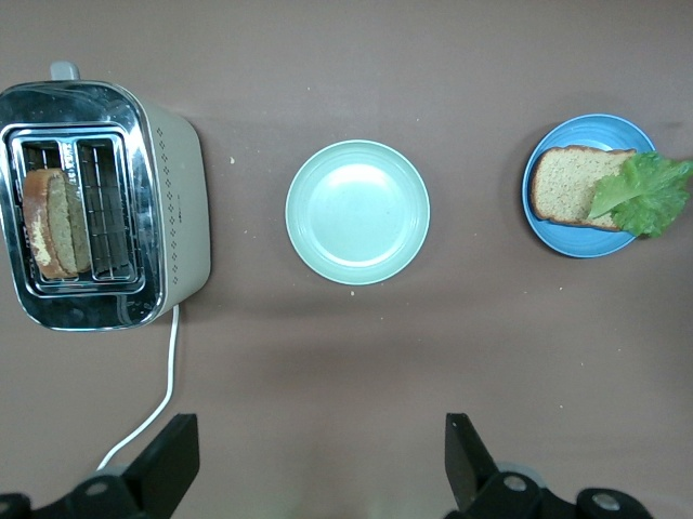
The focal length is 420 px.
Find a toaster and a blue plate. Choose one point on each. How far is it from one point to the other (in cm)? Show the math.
Toaster: pixel (131, 156), depth ≈ 40.2 cm
Blue plate: pixel (357, 200), depth ≈ 58.8 cm
Difference in the image plane ≈ 22.3 cm
Depth difference = 58.8 - 40.2 = 18.6 cm
Straight-line distance = √(difference in the image plane² + depth difference²) = √(22.3² + 18.6²) = 29.0 cm
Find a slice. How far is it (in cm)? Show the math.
Pixel: (51, 202)
Opposite edges: (45, 169), (64, 277)
Apparent span = √((64 - 45)² + (277 - 169)²) = 110 px
Real span ≈ 10.0 cm
Depth = focal length × real span / apparent span = 420 × 10.0 / 110 = 38.2 cm
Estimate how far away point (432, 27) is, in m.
0.561
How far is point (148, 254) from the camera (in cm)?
42.0
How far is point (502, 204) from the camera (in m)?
0.604
